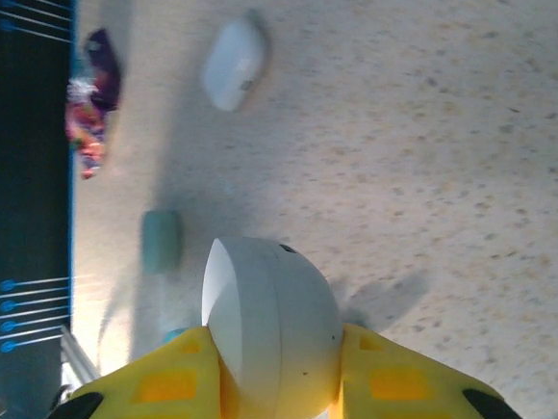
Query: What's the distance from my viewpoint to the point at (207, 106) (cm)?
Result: 31.2 cm
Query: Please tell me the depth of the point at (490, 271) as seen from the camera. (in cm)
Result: 15.3 cm
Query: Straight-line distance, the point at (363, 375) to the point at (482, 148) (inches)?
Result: 4.8 in
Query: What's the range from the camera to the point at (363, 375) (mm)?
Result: 69 mm
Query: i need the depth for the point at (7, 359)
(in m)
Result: 0.644 m
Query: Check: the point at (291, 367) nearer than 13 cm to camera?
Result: yep
